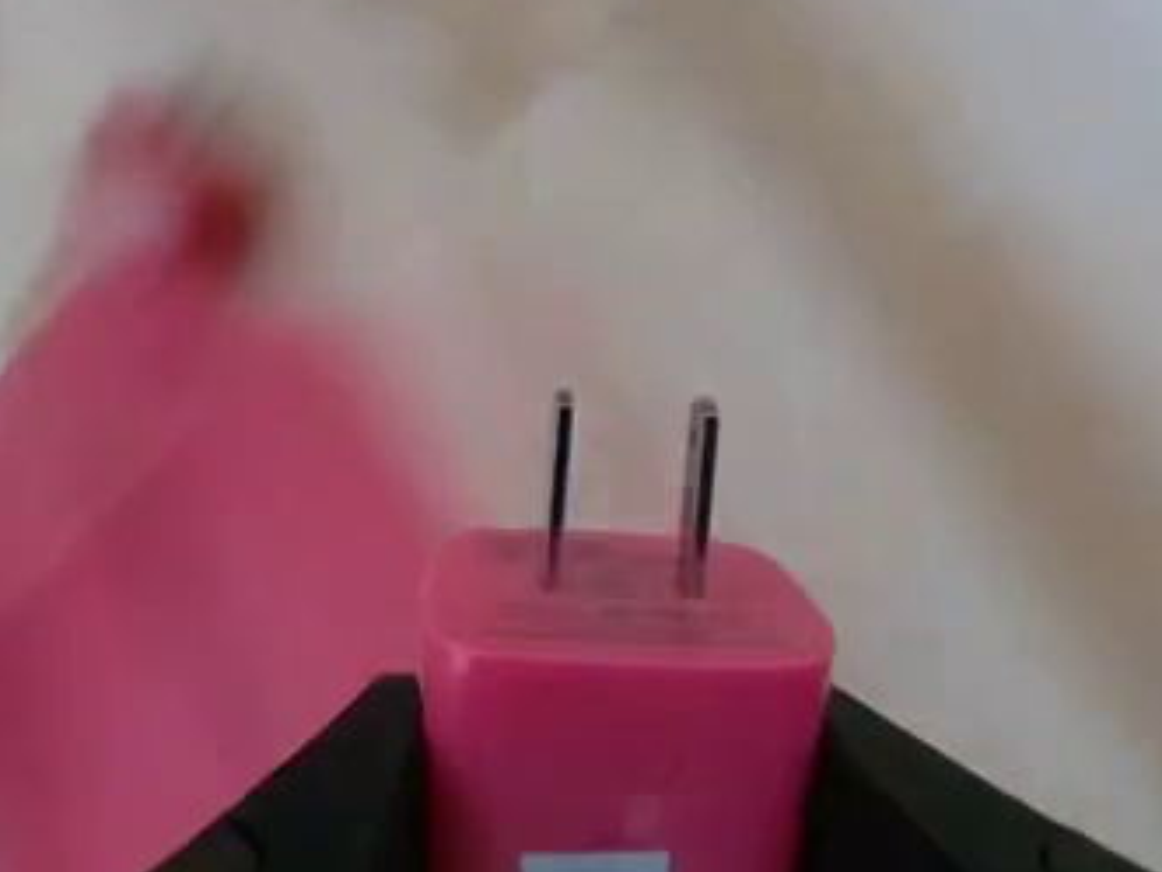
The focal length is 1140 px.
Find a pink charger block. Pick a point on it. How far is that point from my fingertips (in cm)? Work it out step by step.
Where the fingertips would meet: pixel (610, 729), depth ≈ 10.9 cm
Pink charger block: pixel (624, 723), depth ≈ 8.4 cm
Ahead = object depth - fingertip depth = 8.4 - 10.9 = -2.5 cm
Right of the fingertips ≈ -0.1 cm
Down from the fingertips ≈ -0.5 cm
Straight-line distance = sqrt(ahead^2 + right^2 + down^2) = sqrt((-2.5)^2 + (-0.1)^2 + (-0.5)^2) = 2.6 cm
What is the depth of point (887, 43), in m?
0.223
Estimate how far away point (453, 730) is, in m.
0.085
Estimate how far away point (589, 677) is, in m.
0.083
